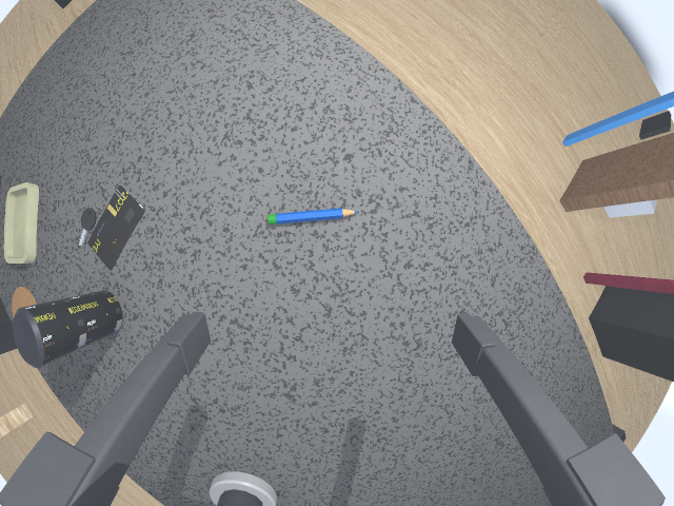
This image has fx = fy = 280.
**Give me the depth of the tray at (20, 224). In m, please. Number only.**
0.233

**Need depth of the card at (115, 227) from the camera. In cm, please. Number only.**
25.5

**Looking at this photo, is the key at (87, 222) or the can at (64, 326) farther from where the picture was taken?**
key

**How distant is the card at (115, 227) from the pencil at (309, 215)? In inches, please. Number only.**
9.0

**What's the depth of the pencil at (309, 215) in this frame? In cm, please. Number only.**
26.7

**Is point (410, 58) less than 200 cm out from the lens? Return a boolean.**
True

